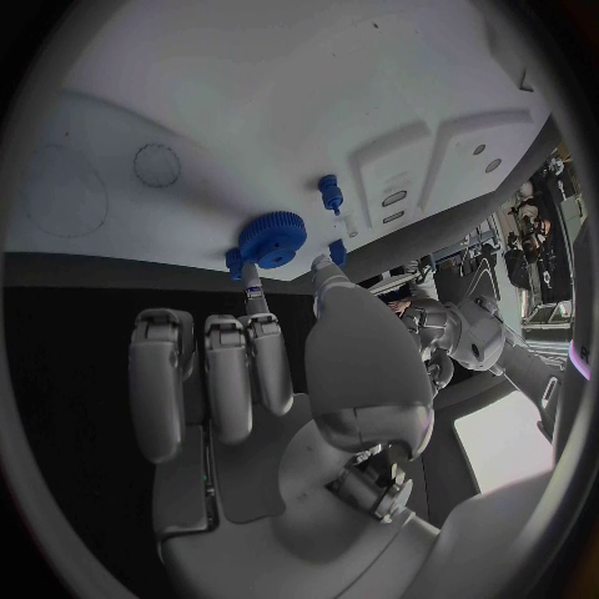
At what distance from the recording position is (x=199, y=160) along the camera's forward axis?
61mm

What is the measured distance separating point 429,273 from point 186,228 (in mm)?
1501

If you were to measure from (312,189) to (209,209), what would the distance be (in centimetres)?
7.0

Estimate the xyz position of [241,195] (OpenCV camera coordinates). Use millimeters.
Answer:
(-33, -51, 93)

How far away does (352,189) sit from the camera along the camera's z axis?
11.4cm

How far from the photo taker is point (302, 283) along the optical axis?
388 millimetres

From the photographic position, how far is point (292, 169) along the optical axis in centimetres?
8.7

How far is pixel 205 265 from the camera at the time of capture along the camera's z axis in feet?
0.515

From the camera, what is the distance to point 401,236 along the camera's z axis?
0.248 metres

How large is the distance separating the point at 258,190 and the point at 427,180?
0.143 metres

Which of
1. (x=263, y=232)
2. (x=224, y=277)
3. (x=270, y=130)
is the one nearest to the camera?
(x=270, y=130)

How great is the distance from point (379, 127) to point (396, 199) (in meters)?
0.070

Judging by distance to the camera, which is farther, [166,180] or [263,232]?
[263,232]

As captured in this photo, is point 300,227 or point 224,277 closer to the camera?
point 300,227

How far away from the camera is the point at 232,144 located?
2.39 inches

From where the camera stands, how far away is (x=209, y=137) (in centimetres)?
5.4

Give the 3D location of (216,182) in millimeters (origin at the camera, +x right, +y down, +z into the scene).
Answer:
(-42, -51, 78)

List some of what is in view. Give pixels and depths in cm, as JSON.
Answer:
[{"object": "gear", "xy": [270, 236], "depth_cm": 12.4}]
